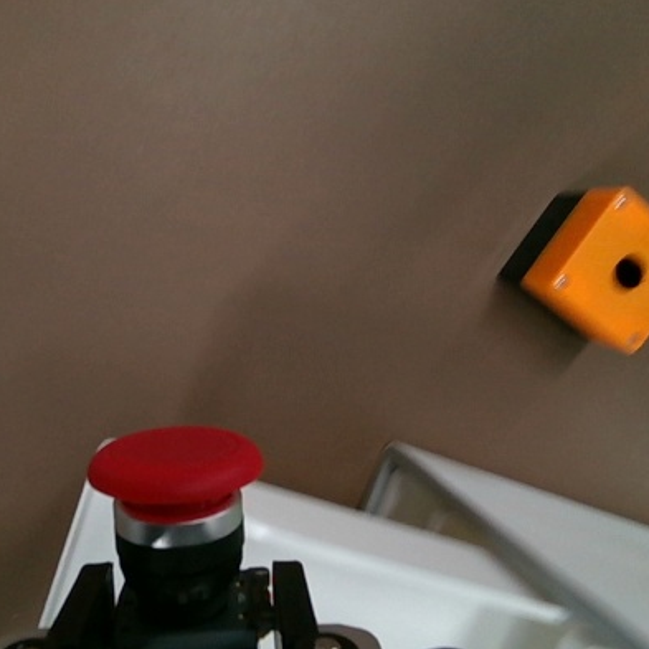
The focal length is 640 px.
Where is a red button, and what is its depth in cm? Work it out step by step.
Position in the image: (180, 474)
Edges: (88, 474), (258, 474)
Size in the image = 258 - 88 = 170 px
Physical size ≈ 3.7 cm
Depth = focal length · physical size / size in the image = 640 · 3.7 / 170 = 13.9 cm
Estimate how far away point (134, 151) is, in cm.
39.9
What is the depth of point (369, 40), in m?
0.400
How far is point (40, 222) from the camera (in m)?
0.401
